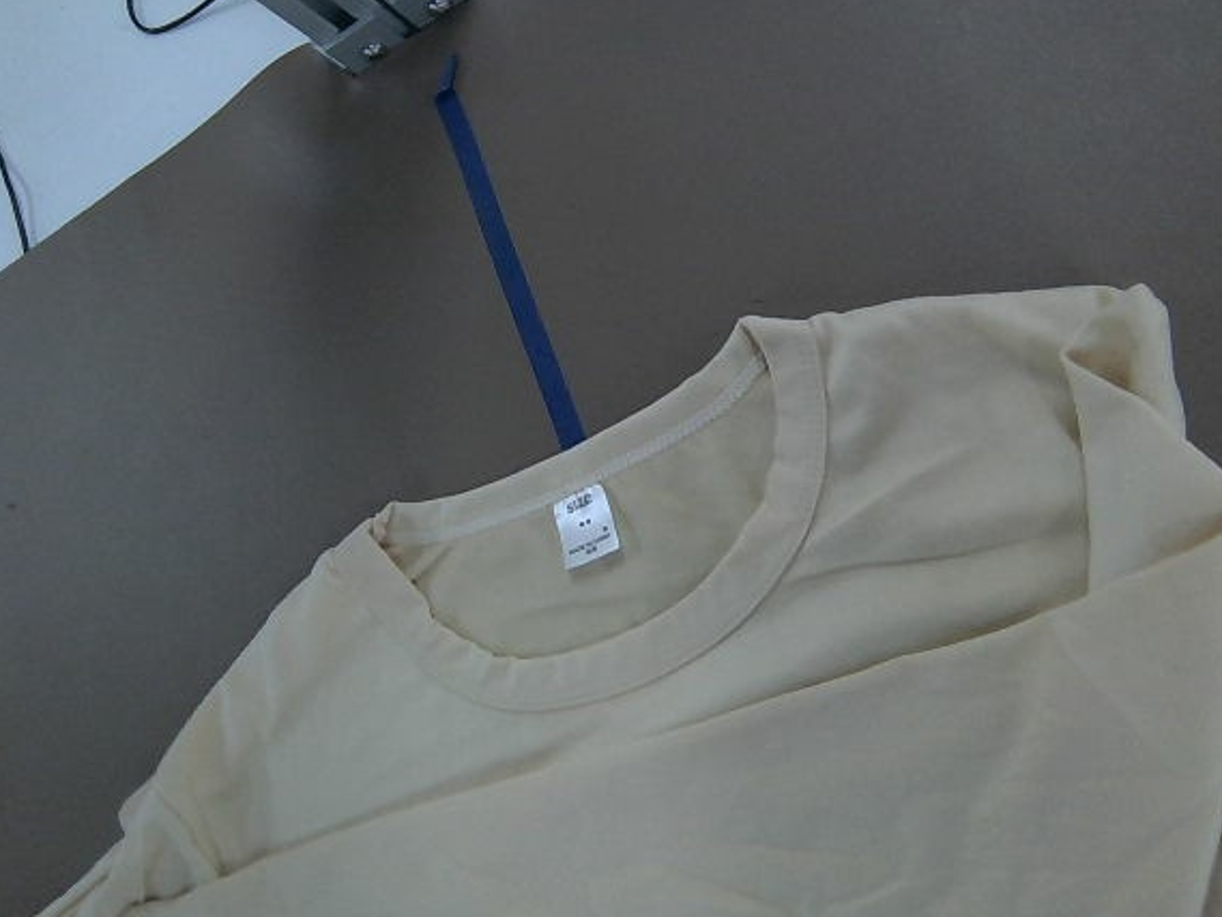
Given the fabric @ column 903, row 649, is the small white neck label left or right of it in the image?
left
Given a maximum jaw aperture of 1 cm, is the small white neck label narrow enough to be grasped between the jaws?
nope
